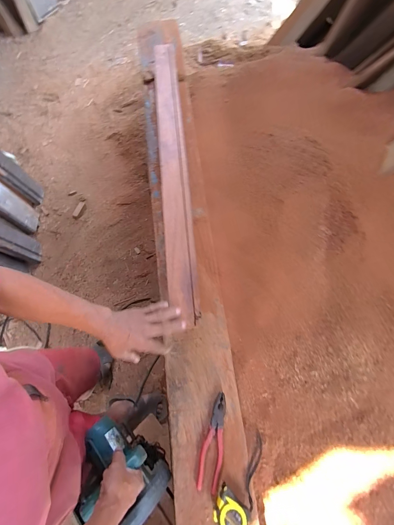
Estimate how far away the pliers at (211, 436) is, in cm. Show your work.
Opposite edges: (223, 392), (211, 494)
True span across the line of sight ≈ 23.6 cm
Span in the image = sqrt((223 - 211)^2 + (494 - 392)^2) = 103 px
Focal length ≈ 260 px
Depth = focal length * true span / span in the image = 260 * 23.6 / 103 = 59.6 cm
